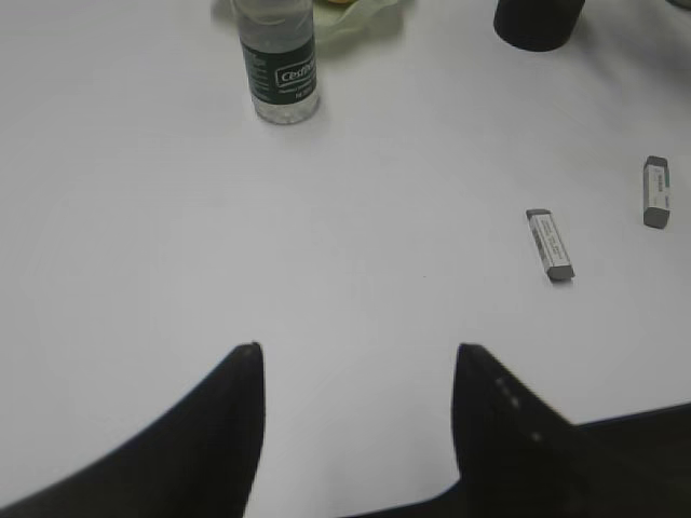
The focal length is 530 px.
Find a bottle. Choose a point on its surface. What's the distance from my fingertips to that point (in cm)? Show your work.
Where the fingertips would meet: at (357, 396), depth ~ 12.0 cm
Bottle: at (276, 27), depth ~ 38.8 cm
Forward = object depth - fingertip depth = 38.8 - 12.0 = 26.8 cm
Right of the fingertips ~ -5.3 cm
Down from the fingertips ~ -19.0 cm
Distance = sqrt(forward**2 + right**2 + down**2) = sqrt(26.8**2 + (-5.3)**2 + (-19.0)**2) = 33.3 cm
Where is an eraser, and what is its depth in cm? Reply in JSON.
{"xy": [543, 227], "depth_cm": 40.2}
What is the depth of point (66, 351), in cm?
35.2
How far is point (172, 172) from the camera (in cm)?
43.6
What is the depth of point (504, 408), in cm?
8.9
